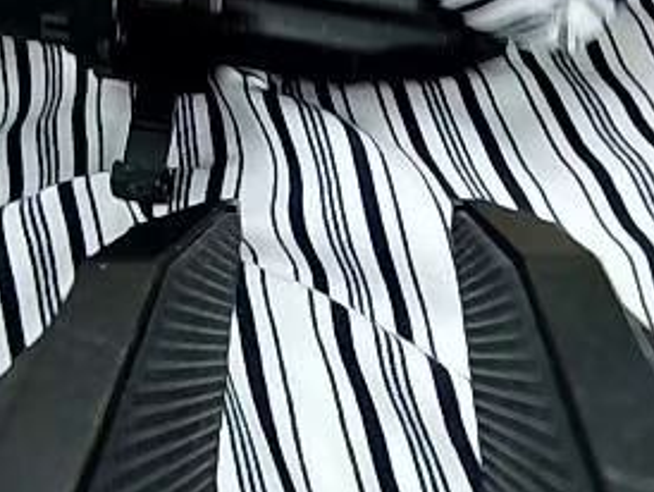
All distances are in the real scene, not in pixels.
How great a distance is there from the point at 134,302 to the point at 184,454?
1.8 cm

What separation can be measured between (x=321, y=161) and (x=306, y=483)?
0.074 meters

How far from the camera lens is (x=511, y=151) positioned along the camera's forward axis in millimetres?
174

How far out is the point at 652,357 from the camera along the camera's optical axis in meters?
0.065

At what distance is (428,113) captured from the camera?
181 mm

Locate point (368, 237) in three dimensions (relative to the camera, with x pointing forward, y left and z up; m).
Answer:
(0.167, -0.010, 0.002)

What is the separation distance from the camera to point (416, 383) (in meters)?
0.149

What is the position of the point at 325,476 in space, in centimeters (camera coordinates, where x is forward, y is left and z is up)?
(14.2, 0.0, -4.3)

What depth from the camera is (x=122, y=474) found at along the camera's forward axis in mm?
64

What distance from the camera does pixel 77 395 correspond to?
0.065m

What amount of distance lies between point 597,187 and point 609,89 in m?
0.030

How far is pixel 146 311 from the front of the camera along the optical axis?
72 millimetres

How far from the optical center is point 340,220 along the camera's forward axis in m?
0.170

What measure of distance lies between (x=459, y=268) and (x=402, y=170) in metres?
0.071

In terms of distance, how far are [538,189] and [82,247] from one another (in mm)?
109

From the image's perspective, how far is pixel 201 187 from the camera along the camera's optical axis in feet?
0.591

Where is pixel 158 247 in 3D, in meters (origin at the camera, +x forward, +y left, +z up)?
(0.082, 0.019, 0.000)

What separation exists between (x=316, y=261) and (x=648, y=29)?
0.108m
